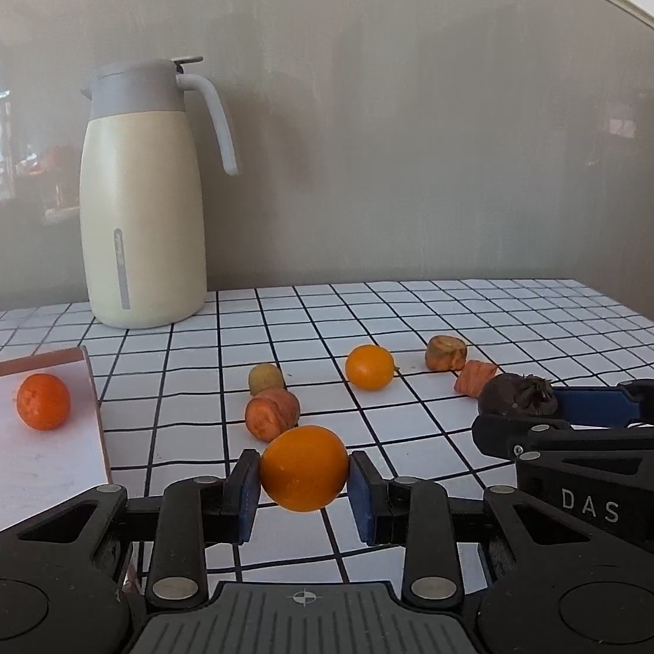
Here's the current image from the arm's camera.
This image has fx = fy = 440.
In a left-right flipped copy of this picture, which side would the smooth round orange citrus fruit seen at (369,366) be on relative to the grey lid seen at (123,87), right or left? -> Left
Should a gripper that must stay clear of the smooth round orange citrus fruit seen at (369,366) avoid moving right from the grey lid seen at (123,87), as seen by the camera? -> Yes
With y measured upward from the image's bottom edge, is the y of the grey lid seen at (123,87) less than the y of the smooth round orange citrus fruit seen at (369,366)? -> No
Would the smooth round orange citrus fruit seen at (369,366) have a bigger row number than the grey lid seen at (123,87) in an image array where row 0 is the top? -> Yes
